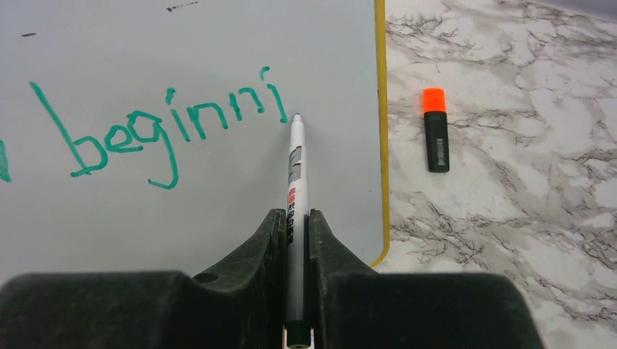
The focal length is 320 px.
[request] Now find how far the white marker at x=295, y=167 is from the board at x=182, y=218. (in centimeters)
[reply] 10.4
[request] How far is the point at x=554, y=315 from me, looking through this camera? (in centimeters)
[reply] 33.3
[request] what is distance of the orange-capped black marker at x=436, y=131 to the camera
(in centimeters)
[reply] 37.4
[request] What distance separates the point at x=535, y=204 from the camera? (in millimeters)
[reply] 368
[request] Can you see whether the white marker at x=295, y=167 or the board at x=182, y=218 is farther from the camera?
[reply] board
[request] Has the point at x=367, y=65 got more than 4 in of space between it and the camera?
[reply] Yes
